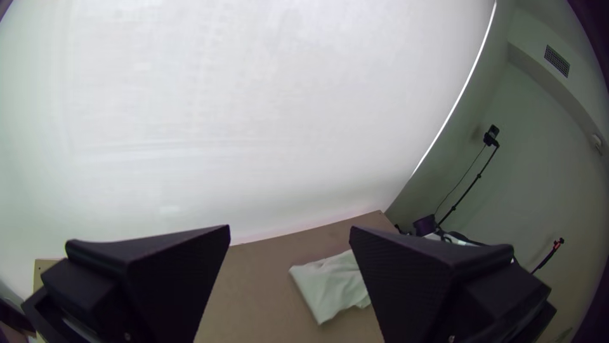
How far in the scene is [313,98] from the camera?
0.394 meters

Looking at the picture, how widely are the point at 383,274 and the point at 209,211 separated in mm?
436

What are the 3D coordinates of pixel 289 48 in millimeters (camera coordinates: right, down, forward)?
(-2, -197, 304)

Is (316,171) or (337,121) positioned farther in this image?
(316,171)

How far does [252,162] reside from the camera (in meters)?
0.427

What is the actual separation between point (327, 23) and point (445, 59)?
51.2 centimetres

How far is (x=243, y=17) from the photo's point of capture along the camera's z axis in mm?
238

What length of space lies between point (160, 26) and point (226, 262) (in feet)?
1.623

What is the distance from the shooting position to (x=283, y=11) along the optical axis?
0.838 ft

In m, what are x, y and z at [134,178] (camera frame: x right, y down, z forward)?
(-0.268, 0.007, 0.307)

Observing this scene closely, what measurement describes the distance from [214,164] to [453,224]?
207.9 cm

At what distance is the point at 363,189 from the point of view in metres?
0.770

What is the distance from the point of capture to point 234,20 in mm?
236

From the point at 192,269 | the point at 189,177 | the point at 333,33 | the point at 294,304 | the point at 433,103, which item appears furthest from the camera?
the point at 433,103

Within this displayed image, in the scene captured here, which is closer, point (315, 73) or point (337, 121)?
point (315, 73)

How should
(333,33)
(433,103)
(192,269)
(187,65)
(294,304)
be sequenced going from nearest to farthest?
(192,269), (187,65), (333,33), (294,304), (433,103)

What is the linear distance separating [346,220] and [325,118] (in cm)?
43.7

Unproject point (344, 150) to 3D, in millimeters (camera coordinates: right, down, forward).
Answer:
(140, -61, 556)

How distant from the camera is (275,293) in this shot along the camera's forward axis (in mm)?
463

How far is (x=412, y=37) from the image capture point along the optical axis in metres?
0.394

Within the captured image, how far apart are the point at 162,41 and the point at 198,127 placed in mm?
150

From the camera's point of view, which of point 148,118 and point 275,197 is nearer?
point 148,118

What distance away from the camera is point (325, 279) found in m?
0.536
